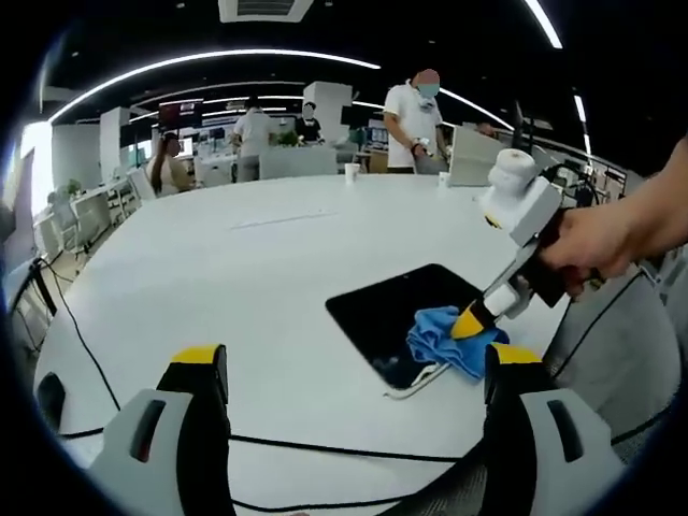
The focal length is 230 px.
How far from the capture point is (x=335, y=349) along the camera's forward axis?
242 mm

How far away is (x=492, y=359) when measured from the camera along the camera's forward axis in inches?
3.31

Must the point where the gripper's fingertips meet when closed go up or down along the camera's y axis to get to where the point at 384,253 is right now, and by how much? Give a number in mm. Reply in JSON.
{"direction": "up", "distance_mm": 56}

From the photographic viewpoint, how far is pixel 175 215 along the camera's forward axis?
2.135 ft

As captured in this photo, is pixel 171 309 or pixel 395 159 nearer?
pixel 171 309

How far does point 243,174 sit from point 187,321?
2.507 m

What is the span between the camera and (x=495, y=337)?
0.192 m

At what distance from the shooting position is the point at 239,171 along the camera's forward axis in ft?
7.395

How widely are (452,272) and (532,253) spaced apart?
0.785 ft

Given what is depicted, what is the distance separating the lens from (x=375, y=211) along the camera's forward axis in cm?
69.1

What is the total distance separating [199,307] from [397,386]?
11.36 inches

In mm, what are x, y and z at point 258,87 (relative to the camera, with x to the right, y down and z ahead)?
(-2344, -4193, 4149)

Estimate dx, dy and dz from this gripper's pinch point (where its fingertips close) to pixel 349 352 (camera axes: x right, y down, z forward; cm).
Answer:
(-0.1, 5.7, 11.6)

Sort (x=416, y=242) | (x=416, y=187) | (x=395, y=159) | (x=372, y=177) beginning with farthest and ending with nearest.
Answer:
1. (x=395, y=159)
2. (x=372, y=177)
3. (x=416, y=187)
4. (x=416, y=242)

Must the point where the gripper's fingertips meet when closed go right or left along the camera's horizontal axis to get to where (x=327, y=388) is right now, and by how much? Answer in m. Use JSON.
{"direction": "left", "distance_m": 0.022}

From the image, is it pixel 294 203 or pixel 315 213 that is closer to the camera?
pixel 315 213

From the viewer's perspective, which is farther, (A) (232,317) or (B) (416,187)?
(B) (416,187)

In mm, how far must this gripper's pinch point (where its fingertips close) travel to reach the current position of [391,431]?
117

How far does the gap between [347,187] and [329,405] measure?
3.014ft

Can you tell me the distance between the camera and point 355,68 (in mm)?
3953

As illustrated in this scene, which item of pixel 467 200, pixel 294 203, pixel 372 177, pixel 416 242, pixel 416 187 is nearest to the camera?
pixel 416 242

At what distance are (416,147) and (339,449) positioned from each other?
1.626 metres

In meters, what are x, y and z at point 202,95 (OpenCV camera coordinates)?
(-3.601, -3.860, 3.503)

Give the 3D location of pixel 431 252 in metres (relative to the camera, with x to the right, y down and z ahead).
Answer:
(0.167, -0.008, 0.463)

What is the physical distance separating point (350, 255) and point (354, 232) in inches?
4.50

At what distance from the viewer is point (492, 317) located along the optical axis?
0.189m

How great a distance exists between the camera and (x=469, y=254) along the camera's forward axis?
0.465 metres
